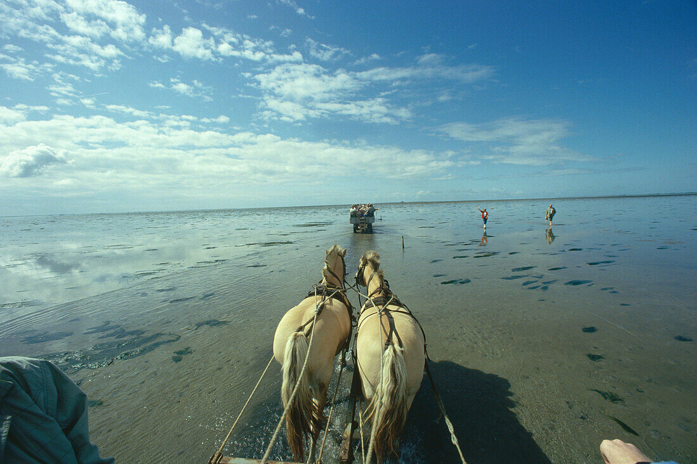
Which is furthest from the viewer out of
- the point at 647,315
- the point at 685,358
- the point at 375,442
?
the point at 647,315

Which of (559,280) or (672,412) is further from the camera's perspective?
(559,280)

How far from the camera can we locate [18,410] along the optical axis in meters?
1.28

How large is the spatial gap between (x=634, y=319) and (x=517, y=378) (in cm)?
412

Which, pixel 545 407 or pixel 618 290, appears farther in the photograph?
pixel 618 290

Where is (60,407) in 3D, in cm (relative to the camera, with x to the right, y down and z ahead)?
(-165, 100, 150)

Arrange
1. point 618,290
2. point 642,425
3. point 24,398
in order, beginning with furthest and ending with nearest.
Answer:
point 618,290
point 642,425
point 24,398

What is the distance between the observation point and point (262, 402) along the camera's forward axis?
397 cm

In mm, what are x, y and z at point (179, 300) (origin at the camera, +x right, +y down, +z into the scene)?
(-5388, 2165, 8352)

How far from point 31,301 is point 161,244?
13.3m

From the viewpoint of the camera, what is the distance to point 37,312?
784 centimetres

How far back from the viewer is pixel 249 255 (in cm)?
1570

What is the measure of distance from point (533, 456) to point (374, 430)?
6.87 feet

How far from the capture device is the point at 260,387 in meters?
4.29

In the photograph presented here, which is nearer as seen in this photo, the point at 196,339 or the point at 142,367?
the point at 142,367

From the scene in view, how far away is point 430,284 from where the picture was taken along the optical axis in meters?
9.20

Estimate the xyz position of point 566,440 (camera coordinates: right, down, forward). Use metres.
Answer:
(2.64, 2.53, 3.19)

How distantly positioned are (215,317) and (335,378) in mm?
4202

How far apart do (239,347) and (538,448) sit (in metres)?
5.11

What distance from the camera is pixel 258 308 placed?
24.6ft

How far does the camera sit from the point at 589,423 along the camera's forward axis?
11.1 ft

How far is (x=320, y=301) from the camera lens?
147 inches

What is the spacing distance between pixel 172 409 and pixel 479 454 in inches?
166
